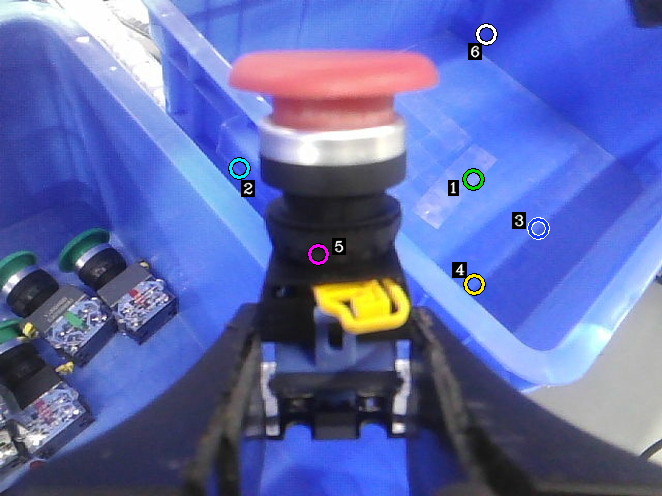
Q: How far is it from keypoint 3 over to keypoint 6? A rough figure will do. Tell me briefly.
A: About 0.26 meters apart.
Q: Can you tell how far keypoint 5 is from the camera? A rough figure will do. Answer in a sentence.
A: The depth is 0.10 meters.
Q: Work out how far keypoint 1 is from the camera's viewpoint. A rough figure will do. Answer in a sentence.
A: The depth is 0.50 meters.
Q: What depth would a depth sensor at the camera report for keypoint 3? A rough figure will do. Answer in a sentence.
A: I'd estimate 0.49 meters.
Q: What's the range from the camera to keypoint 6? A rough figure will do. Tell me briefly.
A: 0.61 meters, roughly.
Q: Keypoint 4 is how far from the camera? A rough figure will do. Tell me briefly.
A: About 0.44 meters from the camera.
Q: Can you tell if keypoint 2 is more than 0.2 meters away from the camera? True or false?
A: True.
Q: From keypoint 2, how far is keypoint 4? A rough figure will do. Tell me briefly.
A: Approximately 0.24 meters.
